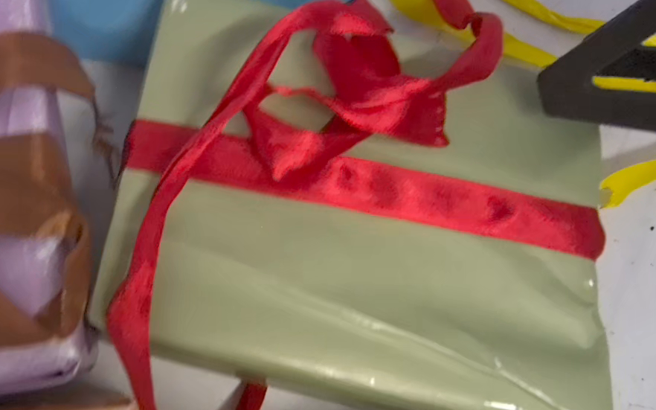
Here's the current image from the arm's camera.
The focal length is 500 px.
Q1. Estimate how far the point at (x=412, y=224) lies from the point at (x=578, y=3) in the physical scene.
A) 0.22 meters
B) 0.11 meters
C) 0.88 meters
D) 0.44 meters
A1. A) 0.22 meters

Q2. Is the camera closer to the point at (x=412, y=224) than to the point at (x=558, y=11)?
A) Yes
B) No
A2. A) Yes

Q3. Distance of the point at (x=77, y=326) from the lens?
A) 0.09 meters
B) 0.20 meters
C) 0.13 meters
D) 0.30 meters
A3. C) 0.13 meters

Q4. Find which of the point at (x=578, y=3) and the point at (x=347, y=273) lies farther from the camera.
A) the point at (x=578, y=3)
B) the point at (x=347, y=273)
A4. A) the point at (x=578, y=3)

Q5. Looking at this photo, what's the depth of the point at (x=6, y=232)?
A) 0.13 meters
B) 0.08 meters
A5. A) 0.13 meters

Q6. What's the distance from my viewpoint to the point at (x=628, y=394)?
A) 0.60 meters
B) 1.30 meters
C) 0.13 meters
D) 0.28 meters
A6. D) 0.28 meters

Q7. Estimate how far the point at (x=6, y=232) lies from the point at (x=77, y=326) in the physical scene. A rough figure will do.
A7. 0.03 meters

